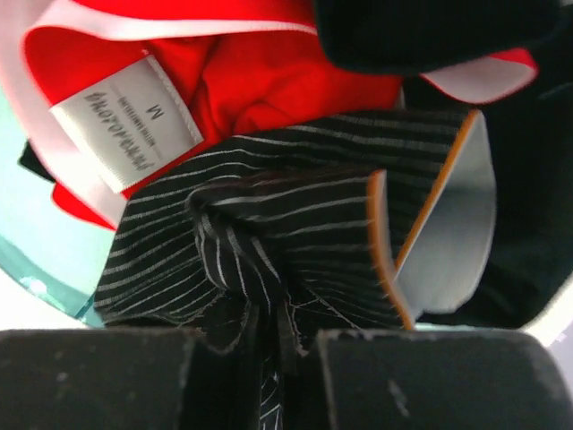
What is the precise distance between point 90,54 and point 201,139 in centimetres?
4.1

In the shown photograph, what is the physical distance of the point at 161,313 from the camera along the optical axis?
125mm

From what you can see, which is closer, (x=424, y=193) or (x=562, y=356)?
(x=424, y=193)

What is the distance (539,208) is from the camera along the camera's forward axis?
13.2 centimetres

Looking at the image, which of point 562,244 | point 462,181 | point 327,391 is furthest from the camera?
point 562,244

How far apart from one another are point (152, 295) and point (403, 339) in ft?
0.35

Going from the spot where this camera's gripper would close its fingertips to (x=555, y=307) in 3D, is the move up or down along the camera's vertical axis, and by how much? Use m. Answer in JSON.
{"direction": "down", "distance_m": 0.054}

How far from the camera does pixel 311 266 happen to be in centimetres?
10.0

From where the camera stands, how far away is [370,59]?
0.281 feet

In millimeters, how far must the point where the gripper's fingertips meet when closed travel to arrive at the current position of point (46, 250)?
102

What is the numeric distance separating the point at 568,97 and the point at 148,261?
14.0 centimetres

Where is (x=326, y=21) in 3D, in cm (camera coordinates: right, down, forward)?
(0.8, -4.1, 8.3)

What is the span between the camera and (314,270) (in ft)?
0.33

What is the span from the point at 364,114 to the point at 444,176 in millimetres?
28

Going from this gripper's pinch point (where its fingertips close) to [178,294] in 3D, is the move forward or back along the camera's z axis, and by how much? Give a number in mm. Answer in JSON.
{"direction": "back", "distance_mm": 27}

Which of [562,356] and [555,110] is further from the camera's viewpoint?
[562,356]

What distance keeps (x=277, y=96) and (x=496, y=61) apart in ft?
0.20

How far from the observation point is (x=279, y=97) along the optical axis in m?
0.12

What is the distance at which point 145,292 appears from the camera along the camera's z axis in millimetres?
125

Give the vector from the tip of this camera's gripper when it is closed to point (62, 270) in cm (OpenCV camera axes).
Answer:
(-9.5, 0.8, 2.3)

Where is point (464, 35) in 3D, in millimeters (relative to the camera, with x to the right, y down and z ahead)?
(36, -37, 80)

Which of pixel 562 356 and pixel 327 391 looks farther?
pixel 562 356

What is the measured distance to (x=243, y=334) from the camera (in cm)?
7.3

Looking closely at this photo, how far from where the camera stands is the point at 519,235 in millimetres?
137

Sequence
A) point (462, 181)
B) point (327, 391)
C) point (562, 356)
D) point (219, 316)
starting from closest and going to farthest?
point (327, 391), point (219, 316), point (462, 181), point (562, 356)

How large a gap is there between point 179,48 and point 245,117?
0.094ft

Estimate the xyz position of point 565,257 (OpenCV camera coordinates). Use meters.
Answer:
(0.101, 0.015, 0.142)
